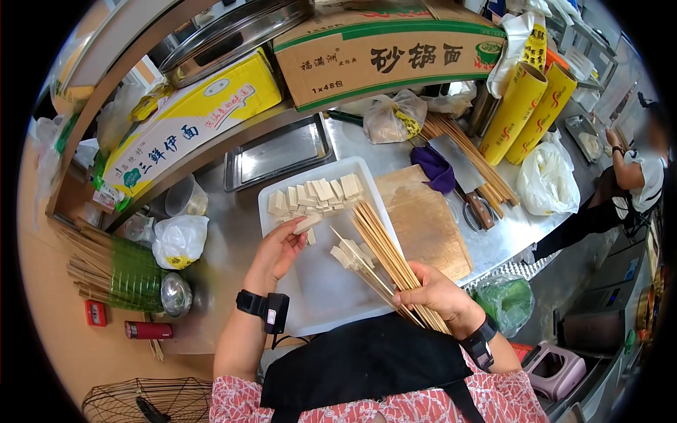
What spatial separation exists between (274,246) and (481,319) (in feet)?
1.181

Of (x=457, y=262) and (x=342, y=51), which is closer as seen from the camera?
(x=342, y=51)

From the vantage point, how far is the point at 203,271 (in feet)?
2.024

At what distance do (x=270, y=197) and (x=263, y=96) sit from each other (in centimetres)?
24.5

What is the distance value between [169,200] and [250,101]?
538mm

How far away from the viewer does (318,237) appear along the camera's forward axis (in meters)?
0.541

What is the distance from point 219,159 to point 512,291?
1.731 metres

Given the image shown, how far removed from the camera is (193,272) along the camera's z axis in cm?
60.2

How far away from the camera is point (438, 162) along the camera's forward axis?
57.4cm

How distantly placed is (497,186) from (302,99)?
1.945ft

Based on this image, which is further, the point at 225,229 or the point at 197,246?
the point at 225,229

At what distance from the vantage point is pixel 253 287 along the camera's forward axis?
0.324 m

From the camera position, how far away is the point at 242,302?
307 mm

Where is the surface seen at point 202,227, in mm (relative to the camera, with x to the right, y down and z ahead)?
(-473, 36, 594)

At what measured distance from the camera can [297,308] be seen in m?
0.468

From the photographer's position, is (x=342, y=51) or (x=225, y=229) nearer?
(x=342, y=51)

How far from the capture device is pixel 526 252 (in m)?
0.546

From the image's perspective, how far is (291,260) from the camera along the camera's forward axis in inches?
15.67

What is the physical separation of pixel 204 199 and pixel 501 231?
39.53 inches

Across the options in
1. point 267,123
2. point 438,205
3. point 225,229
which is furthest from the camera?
point 225,229

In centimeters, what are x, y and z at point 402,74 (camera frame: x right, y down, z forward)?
(10.2, -26.4, 33.2)

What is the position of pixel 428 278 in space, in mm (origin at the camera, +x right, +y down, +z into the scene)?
(120, 93, 298)

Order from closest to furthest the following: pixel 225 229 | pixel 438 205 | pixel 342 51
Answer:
pixel 342 51 → pixel 438 205 → pixel 225 229
